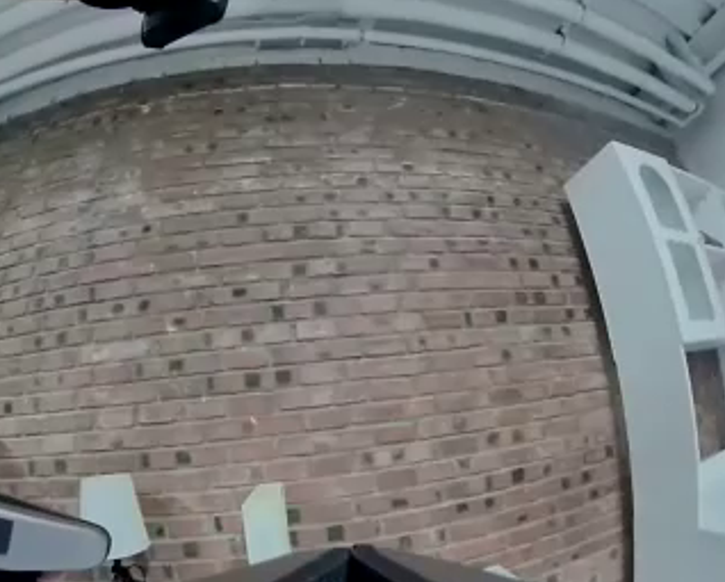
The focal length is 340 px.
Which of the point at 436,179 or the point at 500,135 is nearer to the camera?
the point at 436,179

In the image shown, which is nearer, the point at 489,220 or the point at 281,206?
the point at 281,206

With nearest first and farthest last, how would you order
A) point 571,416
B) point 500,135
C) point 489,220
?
1. point 571,416
2. point 489,220
3. point 500,135

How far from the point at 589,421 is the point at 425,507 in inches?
24.16

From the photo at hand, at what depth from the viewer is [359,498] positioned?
0.742 meters

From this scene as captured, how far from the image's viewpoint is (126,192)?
3.181ft

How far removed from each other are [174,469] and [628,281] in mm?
1377

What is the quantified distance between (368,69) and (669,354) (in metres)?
1.439

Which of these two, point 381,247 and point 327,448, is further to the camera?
point 381,247

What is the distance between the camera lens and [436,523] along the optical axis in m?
0.745

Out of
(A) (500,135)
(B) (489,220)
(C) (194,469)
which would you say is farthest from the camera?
(A) (500,135)

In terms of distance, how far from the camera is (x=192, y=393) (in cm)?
77.7

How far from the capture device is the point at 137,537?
526 mm

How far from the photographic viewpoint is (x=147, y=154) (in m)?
1.035

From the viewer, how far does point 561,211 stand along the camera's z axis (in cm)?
123.2

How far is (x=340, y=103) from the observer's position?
123.4 cm

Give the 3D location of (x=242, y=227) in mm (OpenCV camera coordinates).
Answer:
(-338, -190, 974)

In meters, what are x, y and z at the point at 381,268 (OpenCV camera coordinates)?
(0.055, -0.065, 0.993)

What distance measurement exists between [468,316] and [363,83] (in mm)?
980

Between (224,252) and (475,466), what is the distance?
2.978 feet

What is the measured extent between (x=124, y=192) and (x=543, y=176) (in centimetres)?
146.4

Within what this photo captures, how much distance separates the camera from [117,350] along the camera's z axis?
0.786m

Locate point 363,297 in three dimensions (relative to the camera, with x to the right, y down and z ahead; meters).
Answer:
(0.003, 0.018, 0.948)
